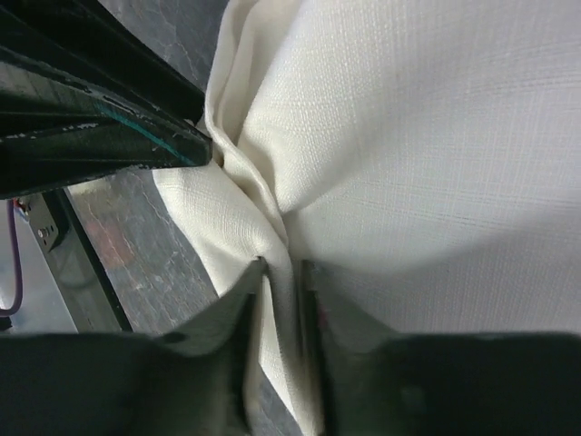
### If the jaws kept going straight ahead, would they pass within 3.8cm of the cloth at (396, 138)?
no

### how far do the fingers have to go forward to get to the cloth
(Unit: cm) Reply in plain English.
Ignoring sideways offset, the cloth is ahead of the fingertips along the gripper's axis by 1.0cm.

